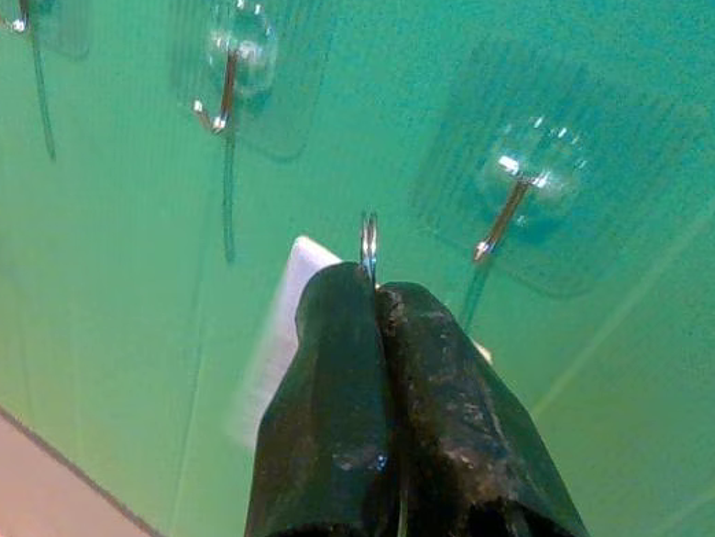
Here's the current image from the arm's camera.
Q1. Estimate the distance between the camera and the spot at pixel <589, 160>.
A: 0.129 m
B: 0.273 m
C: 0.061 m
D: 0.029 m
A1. A

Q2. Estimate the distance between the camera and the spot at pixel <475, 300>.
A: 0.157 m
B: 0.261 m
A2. A

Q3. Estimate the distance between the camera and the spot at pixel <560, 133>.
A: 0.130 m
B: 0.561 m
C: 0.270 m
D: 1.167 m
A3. A

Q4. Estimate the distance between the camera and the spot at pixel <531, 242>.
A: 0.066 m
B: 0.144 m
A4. B

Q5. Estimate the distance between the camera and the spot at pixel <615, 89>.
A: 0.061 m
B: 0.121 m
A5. B

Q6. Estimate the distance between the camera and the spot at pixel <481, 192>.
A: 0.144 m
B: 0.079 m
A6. A

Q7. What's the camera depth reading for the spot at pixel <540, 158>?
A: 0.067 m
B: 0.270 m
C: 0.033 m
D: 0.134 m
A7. D

